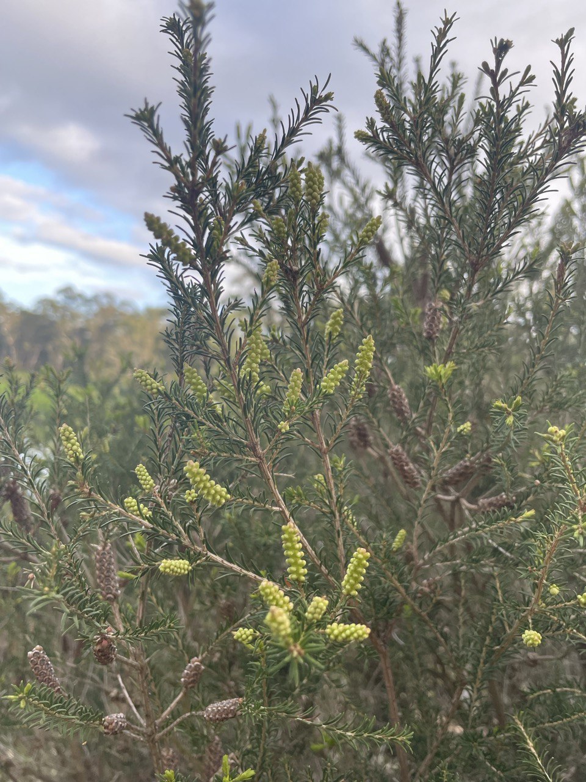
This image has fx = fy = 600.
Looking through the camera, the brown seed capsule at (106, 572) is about 35 cm away.
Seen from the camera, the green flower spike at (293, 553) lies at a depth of 27 cm.
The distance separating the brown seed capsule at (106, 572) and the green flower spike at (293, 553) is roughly 14 cm.
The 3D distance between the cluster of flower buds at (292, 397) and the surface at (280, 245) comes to 8 cm.
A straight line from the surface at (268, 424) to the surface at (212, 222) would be 11 cm long.
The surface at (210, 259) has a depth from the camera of 30 cm.
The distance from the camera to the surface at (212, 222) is 30 cm.
